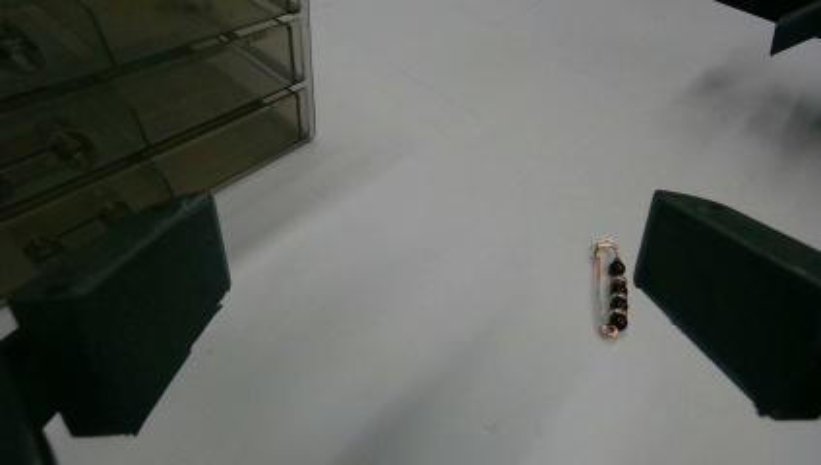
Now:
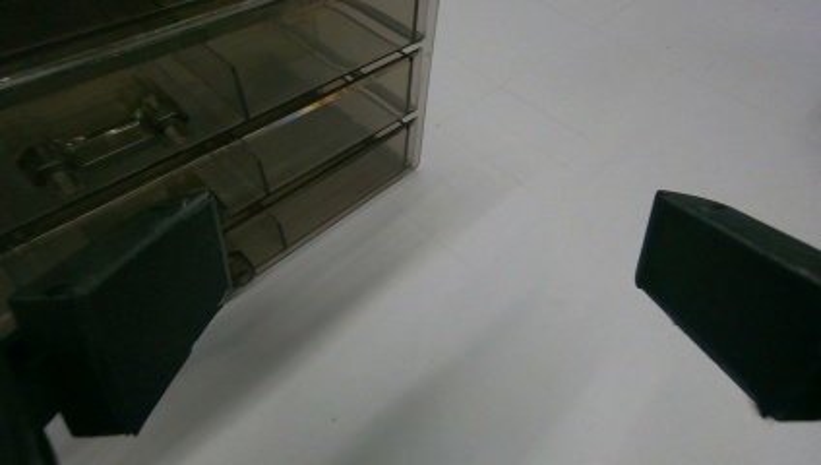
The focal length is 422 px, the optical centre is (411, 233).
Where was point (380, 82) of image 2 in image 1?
[260, 47]
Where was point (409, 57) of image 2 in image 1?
[286, 25]
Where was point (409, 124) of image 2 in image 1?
[298, 94]
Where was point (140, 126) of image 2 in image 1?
moved
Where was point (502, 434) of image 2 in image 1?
[369, 361]
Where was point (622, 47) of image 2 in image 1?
[520, 42]
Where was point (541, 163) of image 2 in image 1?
[433, 137]
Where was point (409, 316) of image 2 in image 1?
[293, 264]
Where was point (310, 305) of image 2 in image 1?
hidden
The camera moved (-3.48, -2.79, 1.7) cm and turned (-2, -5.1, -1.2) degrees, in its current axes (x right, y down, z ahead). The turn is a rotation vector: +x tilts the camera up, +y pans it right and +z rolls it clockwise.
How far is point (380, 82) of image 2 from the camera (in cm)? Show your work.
In image 1: (260, 47)
Lens distortion: small
Corrected for the turn = (260, 47) rotated by (2, 5.1, 1.2) degrees = (303, 32)
Shift in x = 303 − 380 = -77 px
Pixels from centre = 303 − 411 = -108 px
Depth = (focal length × move right − pixels from centre × move ahead) / shift = (422 × (-3.48) − (-108) × 1.7) / (-77) = (-1468.56 − (-183.6)) / (-77) = -1284.96 / (-77) = 16.7 cm
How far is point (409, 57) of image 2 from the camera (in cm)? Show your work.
In image 1: (286, 25)
Lens distortion: small
Corrected for the turn = (286, 25) rotated by (2, 5.1, 1.2) degrees = (329, 9)
Shift in x = 329 − 409 = -80 px
Pixels from centre = 329 − 411 = -82 px
Depth = (focal length × move right − pixels from centre × move ahead) / shift = (422 × (-3.48) − (-82) × 1.7) / (-80) = (-1468.56 − (-139.4)) / (-80) = -1329.16 / (-80) = 16.6 cm
